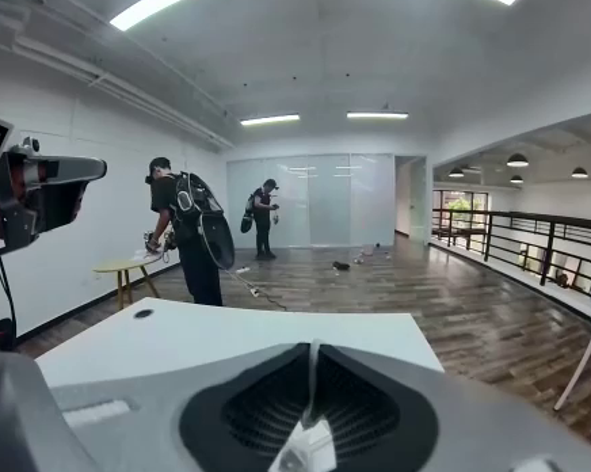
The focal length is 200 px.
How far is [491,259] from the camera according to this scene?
2.654 m

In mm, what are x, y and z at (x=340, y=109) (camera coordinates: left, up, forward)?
(-1002, 2964, 4358)

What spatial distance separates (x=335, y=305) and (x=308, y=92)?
12.538 ft

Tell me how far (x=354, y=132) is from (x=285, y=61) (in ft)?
7.166

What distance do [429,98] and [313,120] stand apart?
8.436ft

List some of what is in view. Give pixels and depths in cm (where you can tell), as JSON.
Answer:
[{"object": "dark backpack", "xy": [220, 239]}, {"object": "small round yellow table", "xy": [125, 266], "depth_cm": 121.1}]

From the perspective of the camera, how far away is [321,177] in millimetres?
4662

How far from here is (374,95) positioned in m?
3.706

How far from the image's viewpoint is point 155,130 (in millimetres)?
2928

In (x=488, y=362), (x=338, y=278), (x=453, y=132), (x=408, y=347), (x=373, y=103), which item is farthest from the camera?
(x=373, y=103)

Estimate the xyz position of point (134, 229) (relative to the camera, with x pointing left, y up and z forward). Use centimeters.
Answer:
(236.2, 12.1, 267.2)

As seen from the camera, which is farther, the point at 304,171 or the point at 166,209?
the point at 304,171

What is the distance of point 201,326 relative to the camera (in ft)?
1.524

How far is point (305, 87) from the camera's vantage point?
350.7 cm

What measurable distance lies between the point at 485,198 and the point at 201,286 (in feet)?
17.752

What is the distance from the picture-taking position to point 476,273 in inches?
93.63

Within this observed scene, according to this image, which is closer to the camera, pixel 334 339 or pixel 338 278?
pixel 334 339

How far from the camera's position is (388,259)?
11.258 feet
